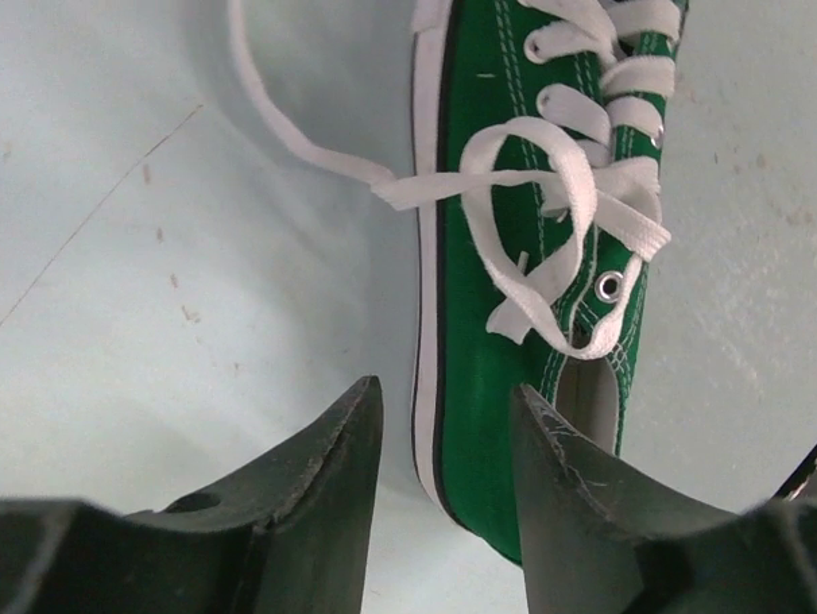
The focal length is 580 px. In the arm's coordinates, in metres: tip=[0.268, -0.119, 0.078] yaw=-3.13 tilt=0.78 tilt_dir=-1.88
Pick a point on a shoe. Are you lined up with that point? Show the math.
Shoe: pixel (543, 73)
Where the gripper would land, going straight down: (384, 343)
Gap right in the picture ≈ 0.042 m
Gap up in the picture ≈ 0.090 m
Picture right, in the arm's axes = (cos(yaw), sin(yaw)) = (cos(-3.13), sin(-3.13)) = (-1.000, -0.012)
Picture up, in the arm's axes = (-sin(yaw), cos(yaw)) = (0.012, -1.000)
Move = gap right · picture right + gap up · picture up = 0.042 · (-1.000, -0.012) + 0.090 · (0.012, -1.000) = (-0.041, -0.091) m
Goal = tip + move = (0.268, -0.119) + (-0.041, -0.091) = (0.227, -0.210) m
Length of the move = √((-0.041)² + (-0.091)²) = 0.100 m
Lined up (within 0.02 m)? 0.100 ≥ 0.02, so no
